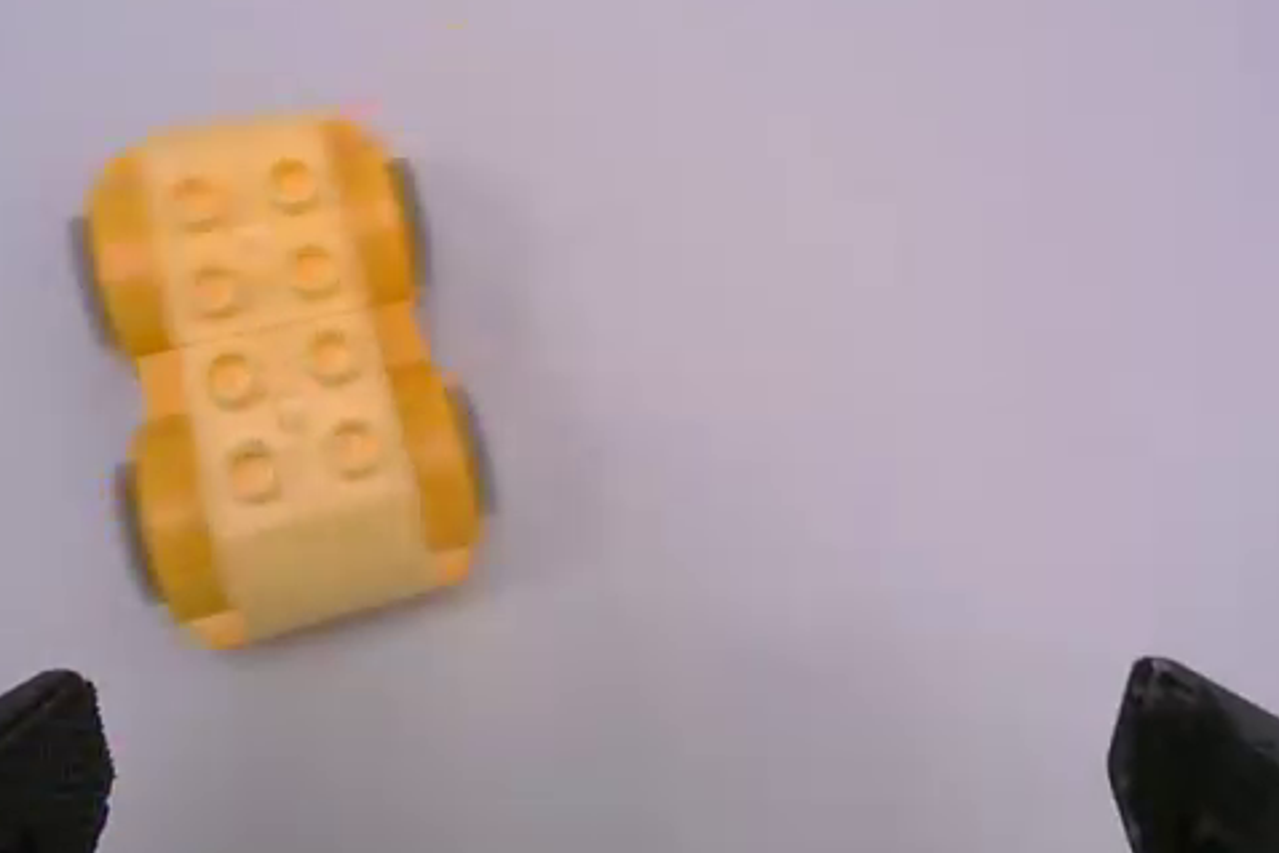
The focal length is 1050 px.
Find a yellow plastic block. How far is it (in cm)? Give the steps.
Position in the image: (303, 469)
Edges: (211, 129), (339, 612)
Size in pixels = sqrt((339 - 211)^2 + (612 - 129)^2) = 500 px
True size ≈ 8.6 cm
Depth = focal length * true size / size in pixels = 1050 * 8.6 / 500 = 18.1 cm
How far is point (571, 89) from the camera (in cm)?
24.3
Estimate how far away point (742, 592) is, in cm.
21.6
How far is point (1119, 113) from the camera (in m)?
0.274
